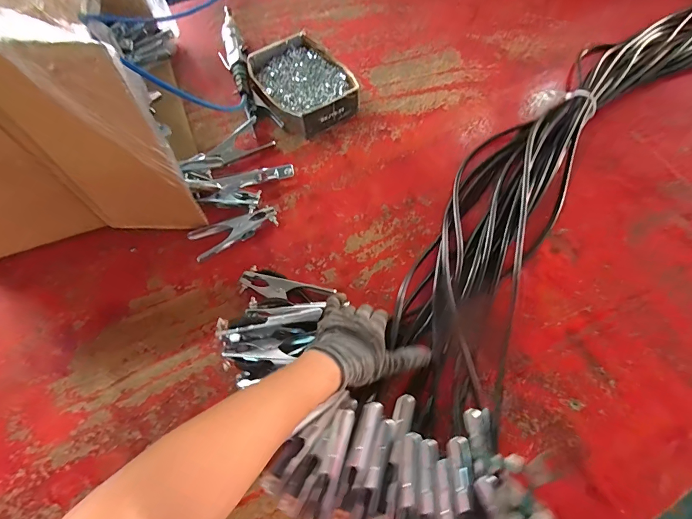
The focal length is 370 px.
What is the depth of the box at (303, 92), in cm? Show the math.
Opposite edges: (282, 39), (326, 129)
True span ≈ 18.6 cm
Apparent span = √((326 − 282)² + (129 − 39)²) = 100 px
Distance from the camera = focal length × true span / apparent span = 370 × 18.6 / 100 = 68.8 cm
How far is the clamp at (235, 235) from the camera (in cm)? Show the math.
Opposite edges: (192, 239), (274, 206)
True span ≈ 13.4 cm
Apparent span = √((274 − 192)² + (239 − 206)²) = 88 px
Distance from the camera = focal length × true span / apparent span = 370 × 13.4 / 88 = 56.3 cm
